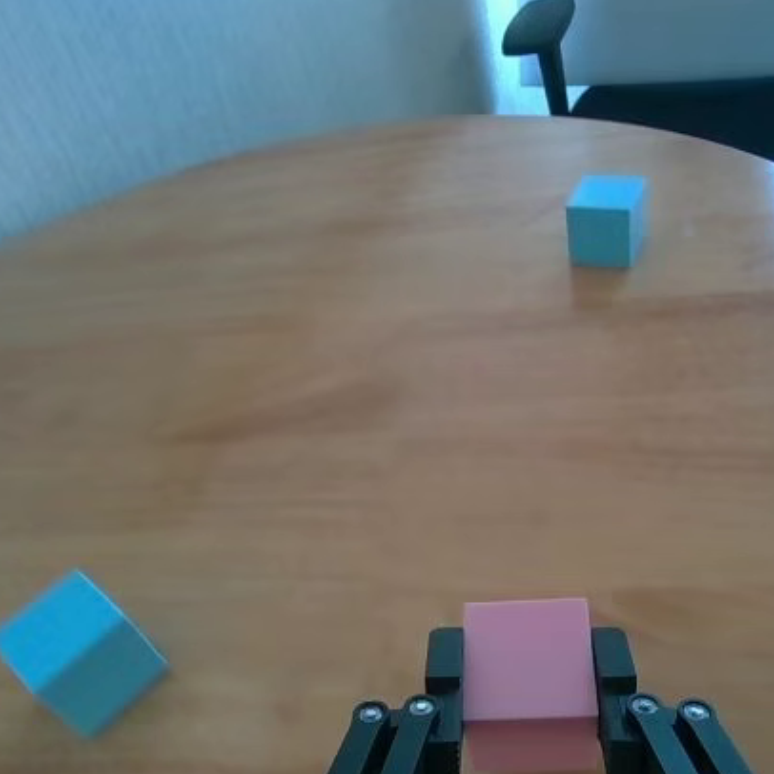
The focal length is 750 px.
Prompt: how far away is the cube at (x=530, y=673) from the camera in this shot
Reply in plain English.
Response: About 0.16 m from the camera.

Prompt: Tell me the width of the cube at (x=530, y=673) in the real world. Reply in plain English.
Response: The cube at (x=530, y=673): about 0.03 m.

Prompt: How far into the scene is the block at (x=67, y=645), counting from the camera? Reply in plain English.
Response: Maybe 0.21 m.

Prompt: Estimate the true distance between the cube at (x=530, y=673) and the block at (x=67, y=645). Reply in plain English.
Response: 0.14 m or so.

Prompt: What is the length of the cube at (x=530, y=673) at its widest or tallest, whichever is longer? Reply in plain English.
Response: I'd put the cube at (x=530, y=673) at 0.04 m.

